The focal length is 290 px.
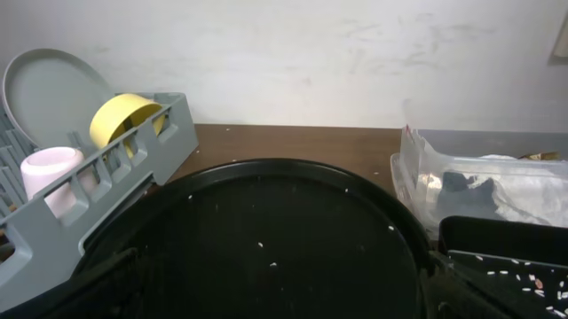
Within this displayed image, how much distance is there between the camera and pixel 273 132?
2.012 ft

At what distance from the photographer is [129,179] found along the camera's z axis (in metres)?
0.377

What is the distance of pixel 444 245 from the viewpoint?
293mm

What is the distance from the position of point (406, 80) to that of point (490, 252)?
361mm

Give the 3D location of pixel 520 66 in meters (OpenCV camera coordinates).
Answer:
(0.428, -0.165, 0.511)

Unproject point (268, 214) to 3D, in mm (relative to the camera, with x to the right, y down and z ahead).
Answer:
(-17, 73, 374)

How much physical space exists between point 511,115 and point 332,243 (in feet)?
1.594

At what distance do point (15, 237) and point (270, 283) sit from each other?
22.7 cm

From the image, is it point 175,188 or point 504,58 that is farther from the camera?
point 504,58

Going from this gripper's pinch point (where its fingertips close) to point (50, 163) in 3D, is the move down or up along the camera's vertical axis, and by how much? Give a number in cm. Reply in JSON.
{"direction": "up", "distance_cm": 2.9}

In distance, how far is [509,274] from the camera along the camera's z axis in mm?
279

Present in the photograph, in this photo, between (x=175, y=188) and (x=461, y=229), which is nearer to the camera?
(x=461, y=229)

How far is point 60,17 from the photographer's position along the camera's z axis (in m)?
0.618

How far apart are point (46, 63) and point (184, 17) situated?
0.829ft

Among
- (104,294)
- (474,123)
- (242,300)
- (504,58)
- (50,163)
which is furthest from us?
(474,123)

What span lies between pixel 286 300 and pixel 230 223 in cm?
12.9

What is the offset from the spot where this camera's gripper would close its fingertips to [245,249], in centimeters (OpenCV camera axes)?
(-4.0, 6.8, 22.9)

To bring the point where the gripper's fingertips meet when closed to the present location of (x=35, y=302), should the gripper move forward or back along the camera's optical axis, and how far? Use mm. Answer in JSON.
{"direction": "back", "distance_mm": 35}

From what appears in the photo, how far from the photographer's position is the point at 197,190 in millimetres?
430

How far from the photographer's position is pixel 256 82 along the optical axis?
0.609m

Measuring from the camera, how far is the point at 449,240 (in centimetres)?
30.2

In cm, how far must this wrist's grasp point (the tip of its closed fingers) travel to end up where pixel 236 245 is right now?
24.9

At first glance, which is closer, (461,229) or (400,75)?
(461,229)

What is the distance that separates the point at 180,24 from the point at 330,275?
54.8cm

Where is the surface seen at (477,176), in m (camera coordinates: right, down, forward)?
(0.197, 0.018, 0.288)

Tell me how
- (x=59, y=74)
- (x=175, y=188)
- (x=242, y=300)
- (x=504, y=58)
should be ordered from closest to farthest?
1. (x=242, y=300)
2. (x=175, y=188)
3. (x=59, y=74)
4. (x=504, y=58)

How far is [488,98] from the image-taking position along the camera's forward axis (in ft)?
1.791
